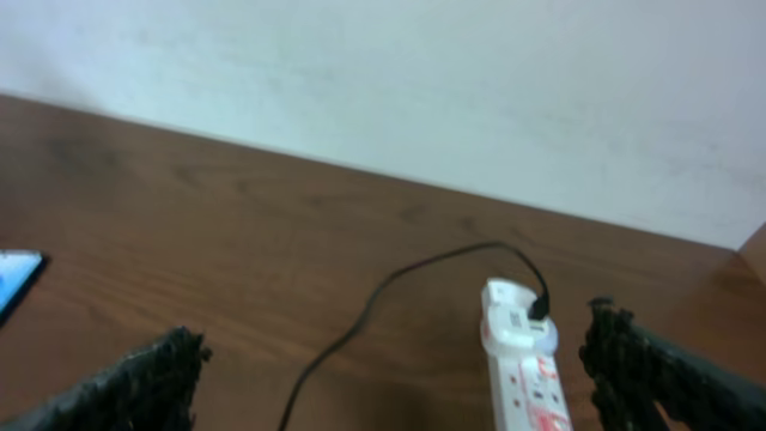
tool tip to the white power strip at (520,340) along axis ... 212 millimetres
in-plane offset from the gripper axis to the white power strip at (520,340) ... 131 millimetres right, 190 millimetres down
